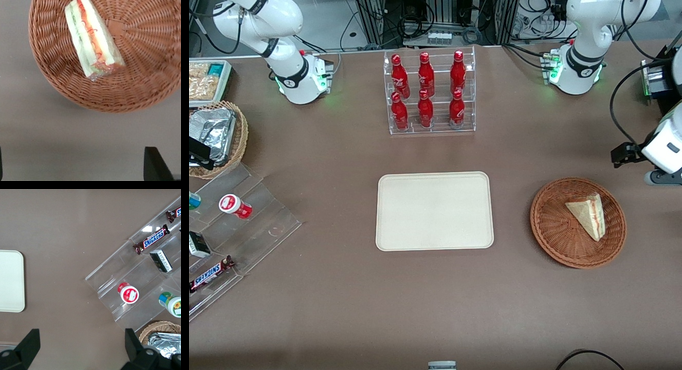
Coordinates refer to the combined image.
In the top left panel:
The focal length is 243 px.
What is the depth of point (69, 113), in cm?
50.0
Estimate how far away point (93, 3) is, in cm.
42.2
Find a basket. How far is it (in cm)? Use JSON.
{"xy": [160, 13], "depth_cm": 42.3}
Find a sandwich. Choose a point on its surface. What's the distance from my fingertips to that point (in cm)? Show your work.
Where the fingertips would meet: at (74, 150), depth ≈ 16.3 cm
Sandwich: at (91, 41), depth ≈ 35.5 cm
Ahead = object depth - fingertip depth = 35.5 - 16.3 = 19.2 cm
Right of the fingertips ≈ 1.0 cm
Down from the fingertips ≈ -9.8 cm
Distance = sqrt(ahead^2 + right^2 + down^2) = sqrt(19.2^2 + 1.0^2 + (-9.8)^2) = 21.6 cm
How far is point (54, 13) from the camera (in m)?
0.433
